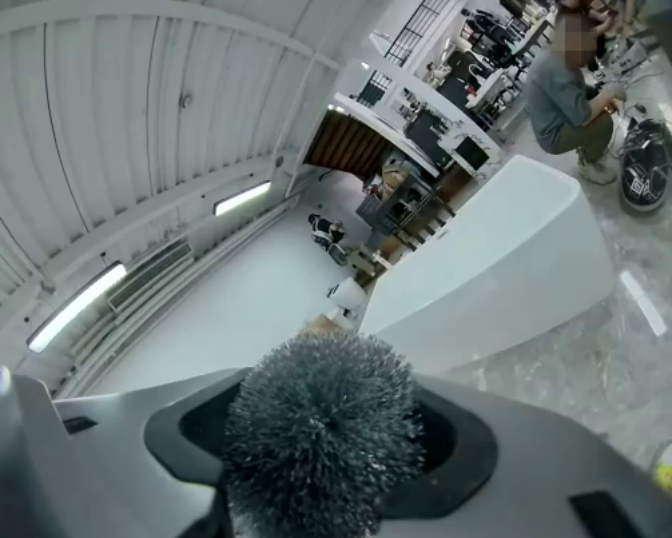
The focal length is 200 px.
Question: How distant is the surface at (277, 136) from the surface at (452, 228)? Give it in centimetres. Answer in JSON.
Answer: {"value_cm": 286.6}

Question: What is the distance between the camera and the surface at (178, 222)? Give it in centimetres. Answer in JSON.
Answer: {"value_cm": 205.4}

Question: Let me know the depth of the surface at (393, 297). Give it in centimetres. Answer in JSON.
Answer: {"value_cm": 137.4}

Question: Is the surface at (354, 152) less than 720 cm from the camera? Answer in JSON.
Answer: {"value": true}

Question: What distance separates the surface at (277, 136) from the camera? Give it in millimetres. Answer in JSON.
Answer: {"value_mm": 2724}

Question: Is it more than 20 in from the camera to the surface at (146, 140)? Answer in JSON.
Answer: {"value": true}

